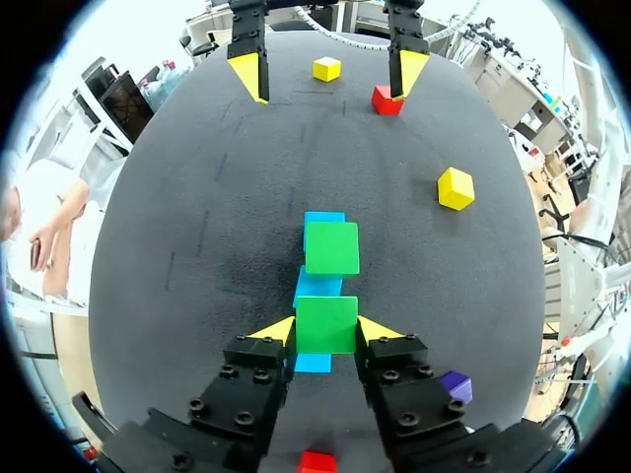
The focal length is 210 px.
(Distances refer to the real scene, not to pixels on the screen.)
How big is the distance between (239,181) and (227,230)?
0.052 meters

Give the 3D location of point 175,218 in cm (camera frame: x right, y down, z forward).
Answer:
(-15.8, -2.4, 17.8)

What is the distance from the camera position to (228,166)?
0.646 feet

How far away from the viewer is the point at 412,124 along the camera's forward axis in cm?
22.9

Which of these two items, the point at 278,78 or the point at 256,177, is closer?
the point at 256,177

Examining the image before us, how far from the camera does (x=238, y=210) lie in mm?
183

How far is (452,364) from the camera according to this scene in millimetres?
150

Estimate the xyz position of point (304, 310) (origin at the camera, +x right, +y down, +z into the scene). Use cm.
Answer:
(-1.0, 3.5, 9.9)

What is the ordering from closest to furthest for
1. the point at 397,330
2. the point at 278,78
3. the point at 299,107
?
1. the point at 397,330
2. the point at 299,107
3. the point at 278,78

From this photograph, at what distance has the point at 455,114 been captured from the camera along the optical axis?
0.249 metres

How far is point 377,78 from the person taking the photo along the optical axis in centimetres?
26.1

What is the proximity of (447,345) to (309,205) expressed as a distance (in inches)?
7.46

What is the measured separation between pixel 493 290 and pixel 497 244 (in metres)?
0.056

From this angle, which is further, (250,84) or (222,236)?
(222,236)

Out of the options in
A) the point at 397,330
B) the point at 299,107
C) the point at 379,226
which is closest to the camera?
the point at 397,330

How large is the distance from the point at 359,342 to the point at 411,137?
240mm

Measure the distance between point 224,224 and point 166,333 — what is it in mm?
128

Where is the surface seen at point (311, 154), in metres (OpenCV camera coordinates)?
(-0.015, -0.091, 0.204)

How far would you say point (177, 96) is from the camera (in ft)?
0.805

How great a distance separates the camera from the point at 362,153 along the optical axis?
8.20 inches

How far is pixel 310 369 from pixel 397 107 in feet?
0.977

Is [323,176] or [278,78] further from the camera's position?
[278,78]

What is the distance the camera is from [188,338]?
14.6 centimetres
